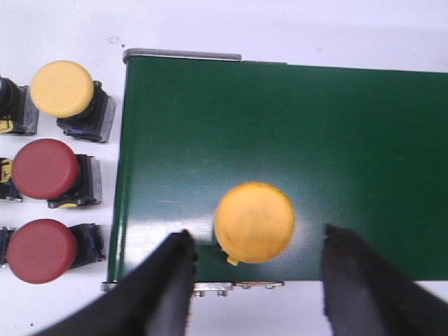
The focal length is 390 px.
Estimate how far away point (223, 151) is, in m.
0.264
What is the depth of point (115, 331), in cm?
6.6
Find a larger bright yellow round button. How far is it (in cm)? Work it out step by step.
Pixel: (61, 87)
Edges: (62, 60), (62, 117)
Apparent size = 117 - 60 = 57 px
Physical size ≈ 3.7 cm
Depth = focal length × physical size / apparent size = 390 × 3.7 / 57 = 25.3 cm
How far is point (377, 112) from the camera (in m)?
0.281
